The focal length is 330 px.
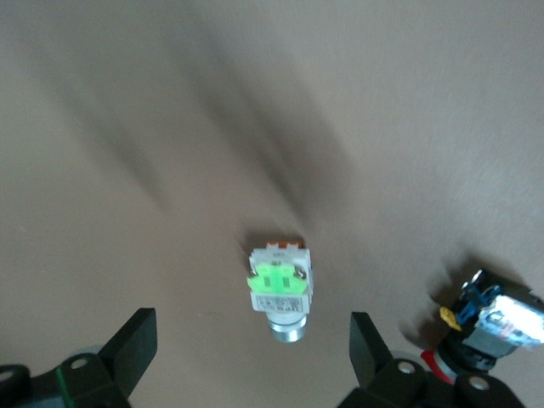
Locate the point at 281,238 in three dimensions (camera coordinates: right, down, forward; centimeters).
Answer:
(0.5, 2.1, 22.2)

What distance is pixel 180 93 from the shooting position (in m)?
0.197

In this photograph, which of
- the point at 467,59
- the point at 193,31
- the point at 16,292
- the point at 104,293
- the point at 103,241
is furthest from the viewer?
the point at 16,292

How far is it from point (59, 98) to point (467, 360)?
303 mm

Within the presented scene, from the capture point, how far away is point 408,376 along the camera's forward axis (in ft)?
0.331

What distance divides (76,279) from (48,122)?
0.131 m

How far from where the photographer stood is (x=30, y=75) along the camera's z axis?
0.694 ft

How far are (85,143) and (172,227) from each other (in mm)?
82

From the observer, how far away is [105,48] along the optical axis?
0.640 ft

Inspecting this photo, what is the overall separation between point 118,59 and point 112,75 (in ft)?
0.035

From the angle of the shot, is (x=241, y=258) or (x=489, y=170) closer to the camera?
(x=489, y=170)

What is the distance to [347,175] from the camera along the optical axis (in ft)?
0.643

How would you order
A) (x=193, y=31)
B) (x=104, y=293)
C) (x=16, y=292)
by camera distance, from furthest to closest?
(x=16, y=292)
(x=104, y=293)
(x=193, y=31)

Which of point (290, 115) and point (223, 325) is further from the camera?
point (223, 325)

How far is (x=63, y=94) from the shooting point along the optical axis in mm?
212

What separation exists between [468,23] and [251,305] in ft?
0.713

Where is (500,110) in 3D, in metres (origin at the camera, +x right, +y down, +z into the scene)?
(0.115, -0.050, 0.167)

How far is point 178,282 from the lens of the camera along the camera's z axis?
255mm

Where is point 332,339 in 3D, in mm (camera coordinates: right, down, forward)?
(44, 99, 246)

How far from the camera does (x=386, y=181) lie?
19.2 cm

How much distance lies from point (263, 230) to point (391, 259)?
8.5 cm

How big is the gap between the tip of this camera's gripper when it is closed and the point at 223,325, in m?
0.108

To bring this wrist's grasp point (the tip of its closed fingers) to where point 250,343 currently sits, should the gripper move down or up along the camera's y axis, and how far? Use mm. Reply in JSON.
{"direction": "down", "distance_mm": 48}

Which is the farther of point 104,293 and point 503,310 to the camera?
point 104,293

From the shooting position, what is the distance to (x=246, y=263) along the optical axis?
0.235 meters

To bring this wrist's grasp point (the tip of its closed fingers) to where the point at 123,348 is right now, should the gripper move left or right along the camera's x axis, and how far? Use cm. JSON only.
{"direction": "left", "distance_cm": 4.5}

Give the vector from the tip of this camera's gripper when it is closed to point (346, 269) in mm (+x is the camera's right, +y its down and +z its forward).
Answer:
(58, -21, 57)
